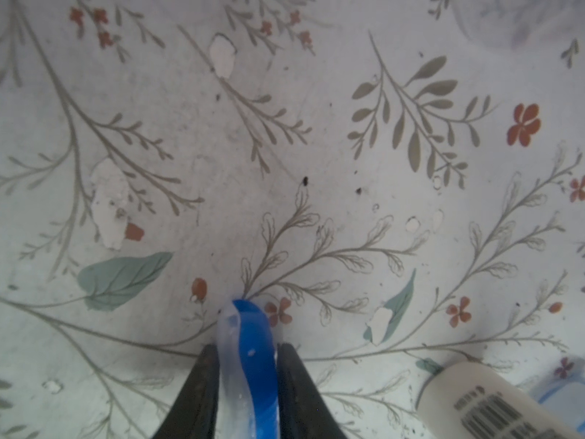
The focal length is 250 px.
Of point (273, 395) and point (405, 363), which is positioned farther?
point (405, 363)

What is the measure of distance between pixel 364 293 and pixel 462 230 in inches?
1.88

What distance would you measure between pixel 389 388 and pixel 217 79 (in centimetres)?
13.7

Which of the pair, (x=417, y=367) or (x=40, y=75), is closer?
(x=40, y=75)

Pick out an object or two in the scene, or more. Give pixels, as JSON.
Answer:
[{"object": "wrapped blue toothbrush", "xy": [251, 326]}]

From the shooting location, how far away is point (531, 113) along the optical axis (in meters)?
0.11

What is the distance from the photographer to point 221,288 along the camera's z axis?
0.09 meters

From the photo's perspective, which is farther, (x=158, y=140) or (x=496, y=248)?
(x=496, y=248)

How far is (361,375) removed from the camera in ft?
0.37

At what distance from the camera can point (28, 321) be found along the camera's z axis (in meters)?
0.07

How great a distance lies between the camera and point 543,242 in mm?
127

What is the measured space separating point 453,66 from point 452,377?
12.1 centimetres

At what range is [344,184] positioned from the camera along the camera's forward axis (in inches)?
3.69

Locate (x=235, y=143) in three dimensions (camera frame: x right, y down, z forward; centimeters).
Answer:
(-1.9, -2.4, 7.9)

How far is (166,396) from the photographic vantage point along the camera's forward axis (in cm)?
8.7

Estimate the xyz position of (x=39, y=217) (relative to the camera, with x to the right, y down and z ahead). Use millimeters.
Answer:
(-78, -1, 65)

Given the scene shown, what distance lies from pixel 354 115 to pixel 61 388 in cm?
13.7

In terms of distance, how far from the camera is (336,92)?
0.09 meters
